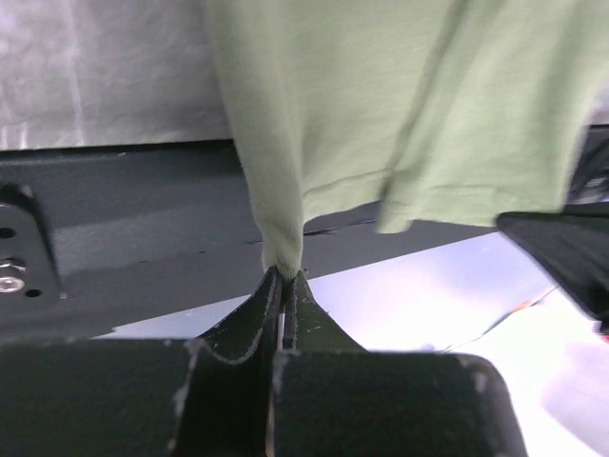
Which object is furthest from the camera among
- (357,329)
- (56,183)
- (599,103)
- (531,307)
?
(531,307)

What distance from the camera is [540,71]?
18.6 centimetres

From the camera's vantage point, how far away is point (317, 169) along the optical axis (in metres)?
0.188

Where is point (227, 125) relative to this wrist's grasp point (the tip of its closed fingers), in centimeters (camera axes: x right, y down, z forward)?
(-2.6, -6.2, 0.7)

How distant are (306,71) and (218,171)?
0.191ft

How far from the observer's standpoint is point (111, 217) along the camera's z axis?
16.3 cm

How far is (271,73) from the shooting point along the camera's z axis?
138 millimetres

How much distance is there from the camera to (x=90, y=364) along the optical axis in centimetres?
3.2

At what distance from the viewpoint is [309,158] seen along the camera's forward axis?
18.1 centimetres

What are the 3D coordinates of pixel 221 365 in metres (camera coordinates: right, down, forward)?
(-0.009, 0.015, 0.041)

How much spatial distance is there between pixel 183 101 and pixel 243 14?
0.039m

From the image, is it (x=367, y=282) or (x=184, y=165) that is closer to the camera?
(x=184, y=165)

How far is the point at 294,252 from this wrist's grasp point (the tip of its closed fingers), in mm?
10

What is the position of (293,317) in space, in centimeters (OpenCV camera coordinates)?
(-0.2, 2.2, 9.3)

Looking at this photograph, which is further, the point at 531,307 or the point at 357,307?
the point at 531,307

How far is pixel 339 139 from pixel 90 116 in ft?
0.349

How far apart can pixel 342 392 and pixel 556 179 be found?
0.760 feet

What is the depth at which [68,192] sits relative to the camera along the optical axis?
5.77 inches

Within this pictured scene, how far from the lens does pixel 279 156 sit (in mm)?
152

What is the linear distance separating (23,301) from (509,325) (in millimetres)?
889

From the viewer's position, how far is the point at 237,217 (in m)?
0.194

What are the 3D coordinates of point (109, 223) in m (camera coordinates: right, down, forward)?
(-0.086, -0.003, 0.164)

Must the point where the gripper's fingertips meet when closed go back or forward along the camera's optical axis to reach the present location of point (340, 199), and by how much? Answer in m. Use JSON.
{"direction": "forward", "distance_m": 0.061}

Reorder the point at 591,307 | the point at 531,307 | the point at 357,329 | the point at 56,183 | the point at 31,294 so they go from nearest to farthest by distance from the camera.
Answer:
1. the point at 56,183
2. the point at 31,294
3. the point at 591,307
4. the point at 357,329
5. the point at 531,307

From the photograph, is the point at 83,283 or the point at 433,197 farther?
the point at 433,197

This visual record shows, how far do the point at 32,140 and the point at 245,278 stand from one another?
0.447 ft

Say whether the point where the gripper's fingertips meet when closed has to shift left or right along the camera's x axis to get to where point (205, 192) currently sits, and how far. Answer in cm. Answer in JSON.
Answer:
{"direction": "left", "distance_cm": 4.0}
